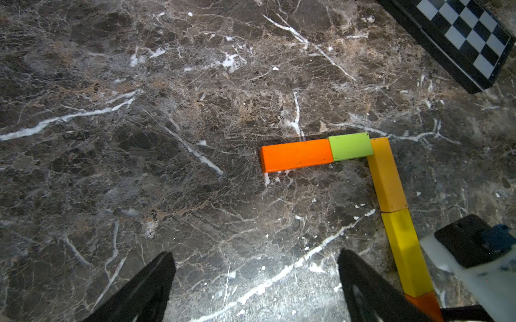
What advance is still needed to bring the fingertips level with the orange block @ (300,154)?
a: 8.2 cm b: 13.3 cm
Answer: b
how far is the green bar @ (350,145) off the gripper centerline, left or right?
a: 12.5 cm to the left b: 12.5 cm to the right
Answer: b
From the fingertips, how far forward (along the gripper axis) is the yellow bar @ (412,270)?
a: 7.1 cm b: 1.8 cm c: 0.9 cm d: 3.5 cm
Answer: a
Where's the orange block @ (300,154) relative to the claw, left or right?
a: left b: right
Answer: b
Along the approach vector, what's the offset from the TCP to the green bar @ (350,145)?
a: 73.9 cm b: 43.6 cm c: 15.2 cm d: 25.7 cm
Answer: c
can u tell if the yellow bar @ (412,270) is left or right of gripper
a: right b: left
Answer: a
